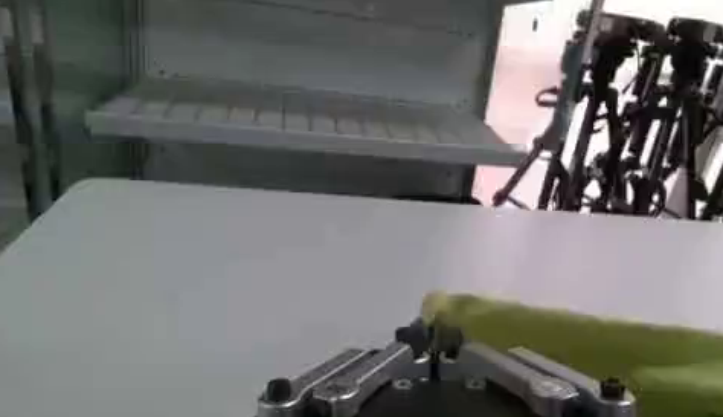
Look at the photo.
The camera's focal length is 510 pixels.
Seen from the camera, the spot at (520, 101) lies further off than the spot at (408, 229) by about 36.4 inches.
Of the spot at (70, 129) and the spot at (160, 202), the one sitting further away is the spot at (70, 129).
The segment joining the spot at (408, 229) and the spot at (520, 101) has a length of 42.3 inches.
